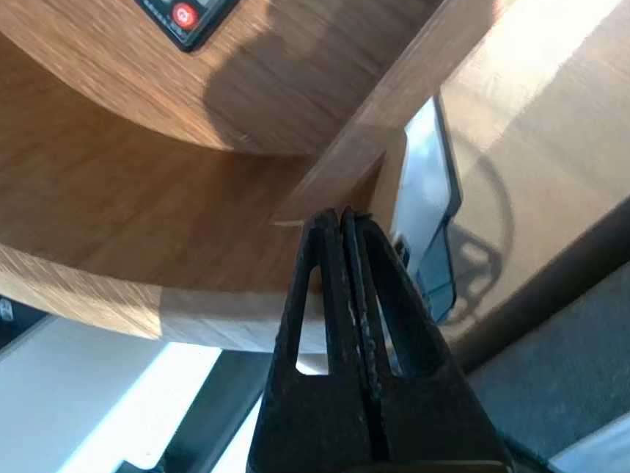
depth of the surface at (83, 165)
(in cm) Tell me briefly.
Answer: I'd say 17.5 cm.
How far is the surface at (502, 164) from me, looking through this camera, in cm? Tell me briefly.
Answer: About 69.9 cm.
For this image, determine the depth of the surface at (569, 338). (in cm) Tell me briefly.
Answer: That's 60.6 cm.
